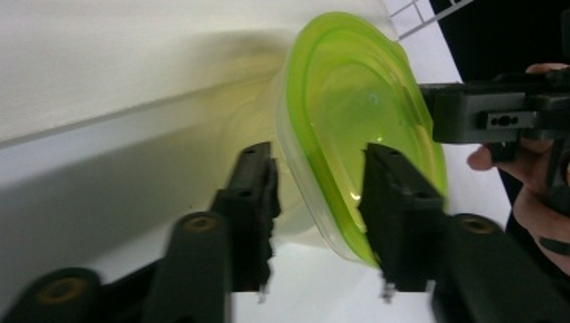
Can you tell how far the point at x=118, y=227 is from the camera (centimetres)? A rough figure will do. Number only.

11

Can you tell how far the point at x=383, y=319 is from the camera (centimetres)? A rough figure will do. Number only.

20

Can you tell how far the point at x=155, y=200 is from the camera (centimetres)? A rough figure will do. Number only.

13

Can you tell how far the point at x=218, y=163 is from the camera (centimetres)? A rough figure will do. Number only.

15

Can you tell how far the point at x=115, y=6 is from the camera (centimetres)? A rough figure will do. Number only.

12

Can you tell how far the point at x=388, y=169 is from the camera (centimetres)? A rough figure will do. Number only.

9

